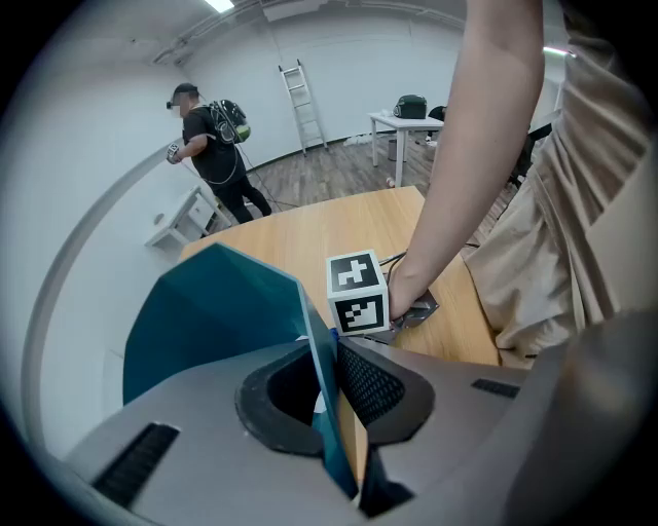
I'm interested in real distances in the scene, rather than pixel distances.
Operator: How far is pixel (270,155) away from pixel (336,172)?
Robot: Roughly 2.01 metres.
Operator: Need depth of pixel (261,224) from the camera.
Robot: Roughly 0.62 metres.
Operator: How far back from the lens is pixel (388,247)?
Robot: Close to 0.44 metres.
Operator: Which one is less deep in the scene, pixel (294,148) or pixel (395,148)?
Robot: Pixel (395,148) is closer.
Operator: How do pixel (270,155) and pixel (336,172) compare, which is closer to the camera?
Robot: That would be pixel (336,172).
